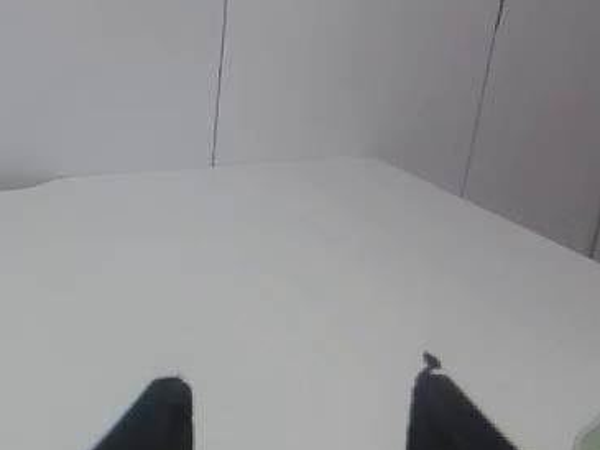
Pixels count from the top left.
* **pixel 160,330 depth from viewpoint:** 54.3 centimetres.
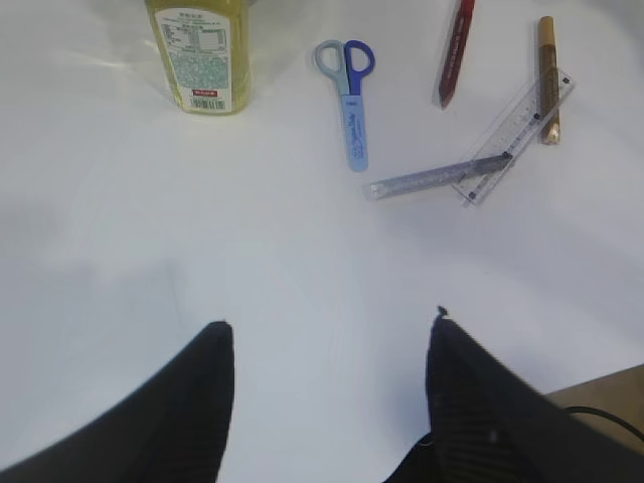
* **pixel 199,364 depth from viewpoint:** 9.5 centimetres.
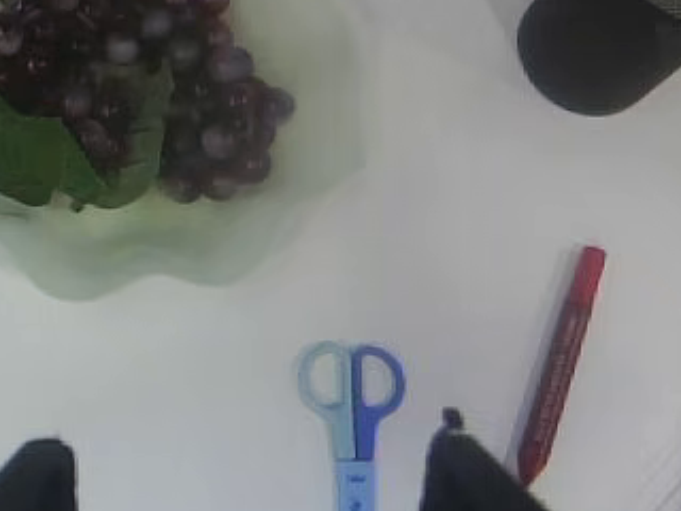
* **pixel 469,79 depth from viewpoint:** 57.2 centimetres.
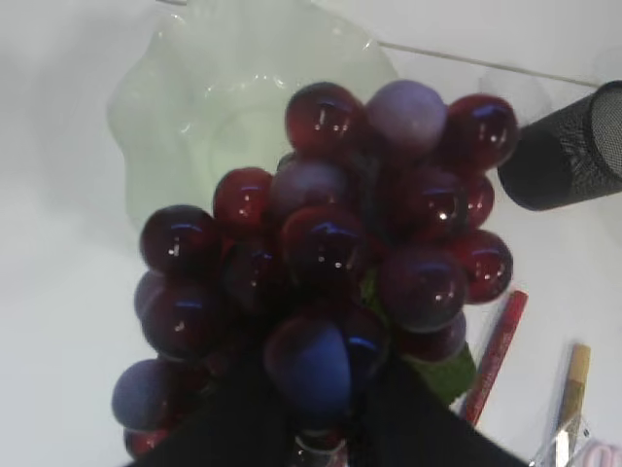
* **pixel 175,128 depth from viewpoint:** 33.7 centimetres.
